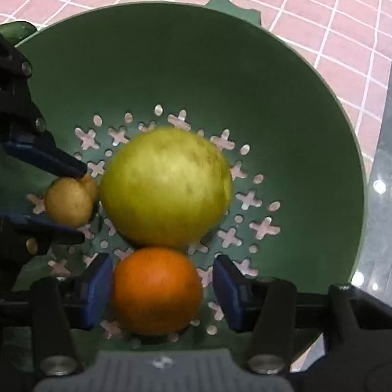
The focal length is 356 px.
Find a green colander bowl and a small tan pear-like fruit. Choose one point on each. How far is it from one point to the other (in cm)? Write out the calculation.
Green colander bowl: at (287, 106), depth ≈ 18.0 cm
Small tan pear-like fruit: at (69, 201), depth ≈ 19.7 cm
Difference in the image plane ≈ 13.0 cm
Depth difference = 19.7 - 18.0 = 1.7 cm
Total distance = sqrt(difference in the image plane^2 + depth difference^2) = sqrt(13.0^2 + 1.7^2) = 13.1 cm
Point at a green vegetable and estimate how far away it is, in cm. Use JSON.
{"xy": [17, 29], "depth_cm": 26.0}
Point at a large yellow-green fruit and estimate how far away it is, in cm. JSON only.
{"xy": [165, 186], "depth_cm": 16.1}
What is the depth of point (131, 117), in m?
0.240
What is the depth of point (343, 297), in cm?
8.3
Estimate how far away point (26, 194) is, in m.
0.212
